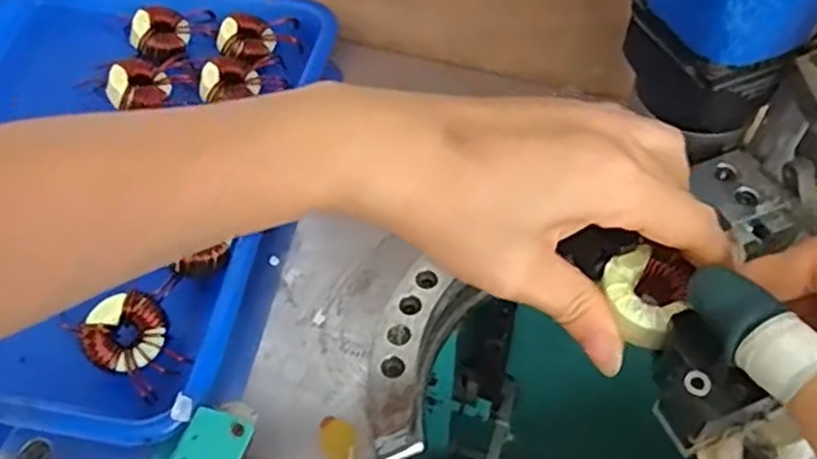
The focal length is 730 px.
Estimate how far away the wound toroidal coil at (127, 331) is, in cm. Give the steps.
Edges: (76, 331), (167, 331)
Real size ≈ 4.8 cm
Size in pixels = 167 − 76 = 91 px
Distance from the camera = focal length × real size ÷ size in pixels = 730 × 4.8 ÷ 91 = 38.5 cm
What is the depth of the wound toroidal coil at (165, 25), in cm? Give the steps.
Edges: (129, 29), (191, 29)
Real size ≈ 4.4 cm
Size in pixels = 191 − 129 = 62 px
Distance from the camera = focal length × real size ÷ size in pixels = 730 × 4.4 ÷ 62 = 51.8 cm
